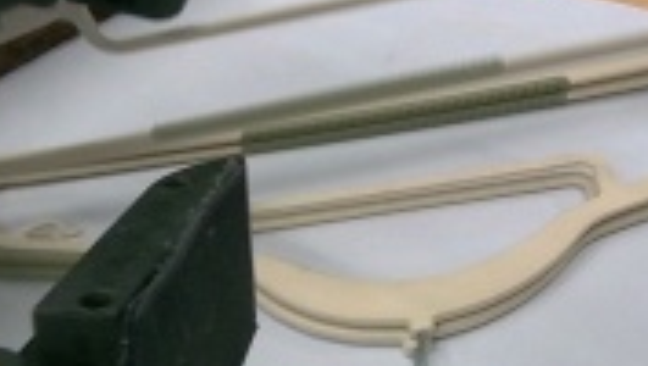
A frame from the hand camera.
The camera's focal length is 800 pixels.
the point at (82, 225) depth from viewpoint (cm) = 35.8
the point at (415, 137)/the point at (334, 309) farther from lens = point at (415, 137)
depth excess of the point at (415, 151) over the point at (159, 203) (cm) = 25.1
